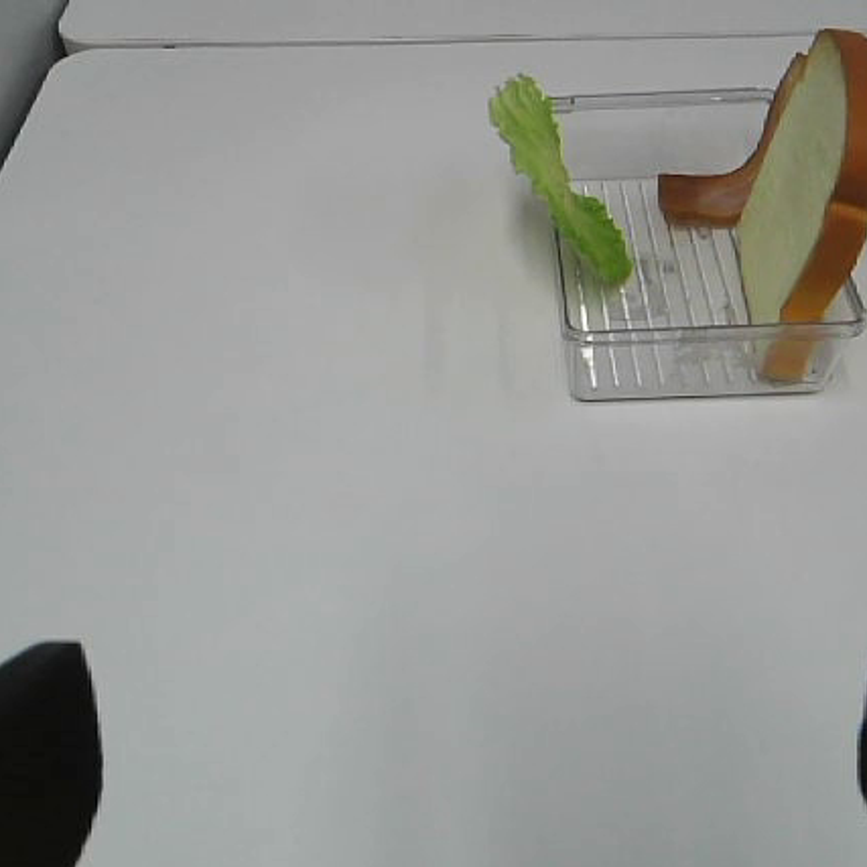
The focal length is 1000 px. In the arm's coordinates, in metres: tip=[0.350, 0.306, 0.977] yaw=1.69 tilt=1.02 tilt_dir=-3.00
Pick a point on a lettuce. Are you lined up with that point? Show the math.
Lettuce: at (520, 112)
Where the gripper would land, going straight down: below the picture
Error right in the picture ≈ 0.021 m
Error up in the picture ≈ 0.392 m
Picture right, in the arm's axes = (cos(yaw), sin(yaw)) = (cos(1.69), sin(1.69)) = (-0.119, 0.993)
Picture up, in the arm's axes = (-sin(yaw), cos(yaw)) = (-0.993, -0.119)
Move = error right × picture right + error up × picture up = 0.021 × (-0.119, 0.993) + 0.392 × (-0.993, -0.119) = (-0.392, -0.026) m
Target = tip + move = (0.350, 0.306) + (-0.392, -0.026) = (-0.042, 0.280) m
Distance to move = √((-0.392)² + (-0.026)²) = 0.393 m
Lined up (within 0.02 m)? 0.393 ≥ 0.02, so no
